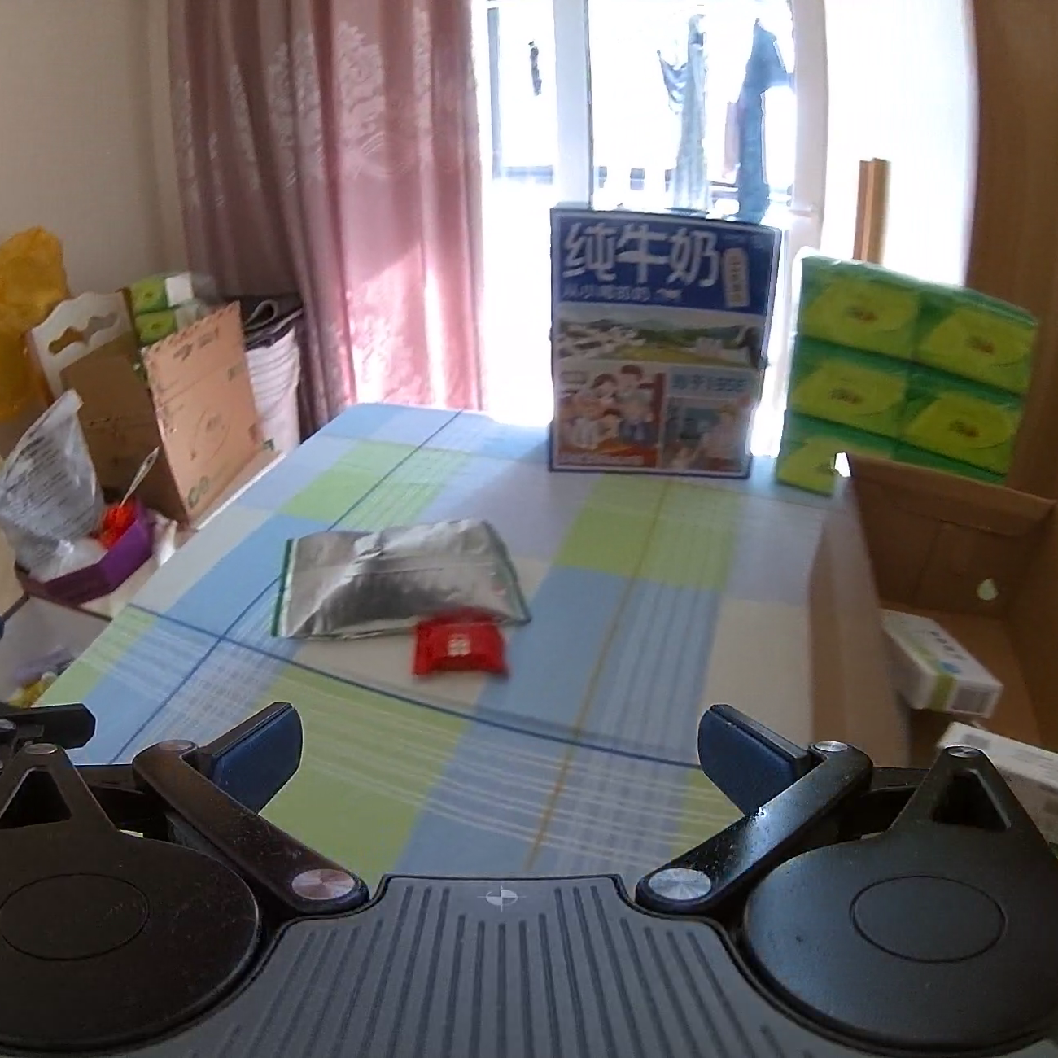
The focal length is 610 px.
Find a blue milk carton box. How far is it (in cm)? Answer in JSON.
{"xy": [657, 343], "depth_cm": 55.0}
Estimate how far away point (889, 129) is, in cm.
62.1
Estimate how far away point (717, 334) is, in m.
0.536
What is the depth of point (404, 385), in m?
1.705
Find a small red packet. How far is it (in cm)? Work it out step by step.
Pixel: (460, 645)
Edge pixels: (414, 645), (506, 643)
Span in pixels = √((506 - 414)² + (645 - 643)²) = 92 px
True span ≈ 6.5 cm
Depth = focal length × true span / span in pixels = 610 × 6.5 / 92 = 43.1 cm
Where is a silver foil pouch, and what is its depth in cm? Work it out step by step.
Pixel: (401, 587)
Edge pixels: (280, 589), (515, 570)
Span in pixels = √((515 - 280)² + (589 - 570)²) = 236 px
True span ≈ 18.7 cm
Depth = focal length × true span / span in pixels = 610 × 18.7 / 236 = 48.3 cm
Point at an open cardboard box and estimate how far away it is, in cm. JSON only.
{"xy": [991, 587], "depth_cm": 40.3}
